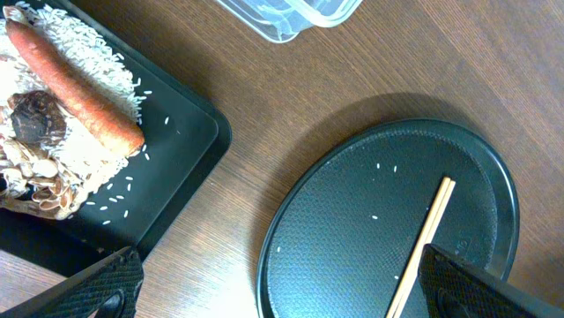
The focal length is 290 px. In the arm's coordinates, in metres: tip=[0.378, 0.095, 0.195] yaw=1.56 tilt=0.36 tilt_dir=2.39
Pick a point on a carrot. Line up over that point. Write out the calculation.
Carrot: at (115, 129)
Spot straight below the gripper: (231, 155)
Offset right in the picture: about -0.094 m
Offset up in the picture: about 0.031 m
Picture right, in the arm's axes = (cos(yaw), sin(yaw)) = (cos(1.56), sin(1.56)) = (0.011, 1.000)
Picture up, in the arm's axes = (-sin(yaw), cos(yaw)) = (-1.000, 0.011)
Move = offset right * picture right + offset up * picture up = -0.094 * (0.011, 1.000) + 0.031 * (-1.000, 0.011) = (-0.032, -0.094) m
New position = tip + move = (0.378, 0.095) + (-0.032, -0.094) = (0.346, 0.001) m
Length of the move = sqrt((-0.032)^2 + (-0.094)^2) = 0.099 m
Lined up already (within 0.02 m)? 0.099 >= 0.02, so no
